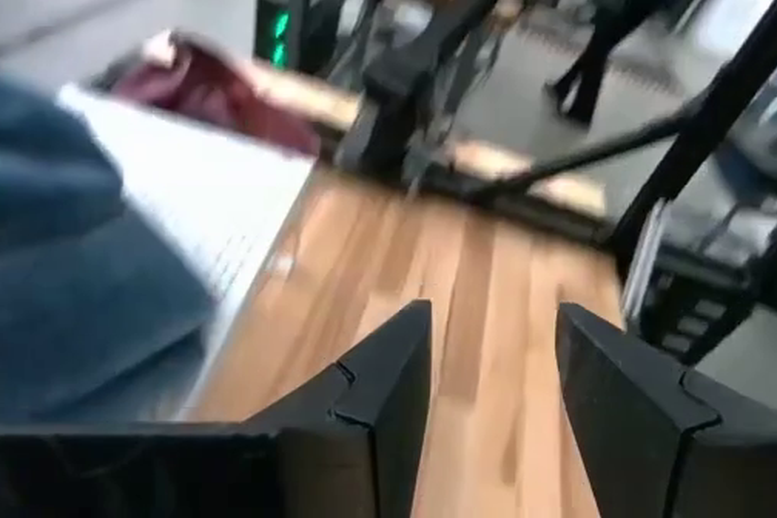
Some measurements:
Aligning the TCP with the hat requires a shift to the left.
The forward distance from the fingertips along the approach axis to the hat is 12.1 cm.
